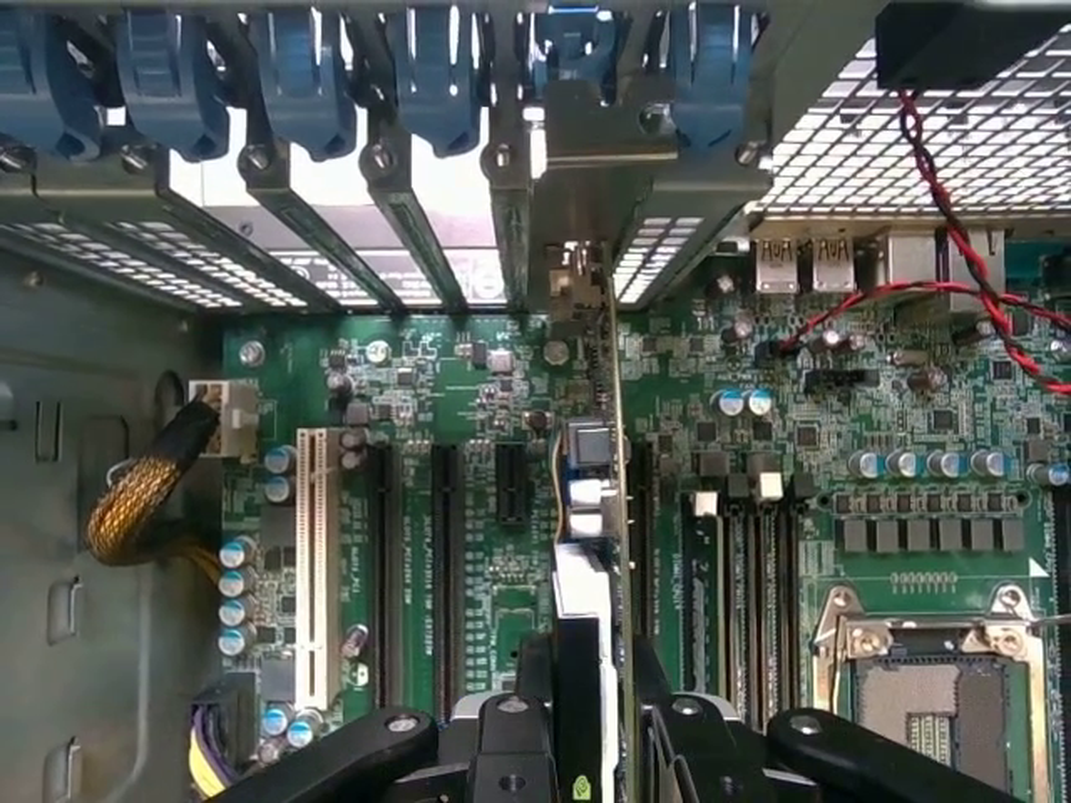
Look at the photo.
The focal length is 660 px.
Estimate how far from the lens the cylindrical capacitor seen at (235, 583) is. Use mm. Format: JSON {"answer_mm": 206}
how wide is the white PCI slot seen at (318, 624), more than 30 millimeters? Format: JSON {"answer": false}
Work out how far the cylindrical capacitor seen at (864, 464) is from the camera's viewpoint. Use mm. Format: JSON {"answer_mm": 209}
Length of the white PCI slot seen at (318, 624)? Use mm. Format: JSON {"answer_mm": 85}
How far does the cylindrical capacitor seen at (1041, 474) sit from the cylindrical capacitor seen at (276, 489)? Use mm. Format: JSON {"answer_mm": 249}
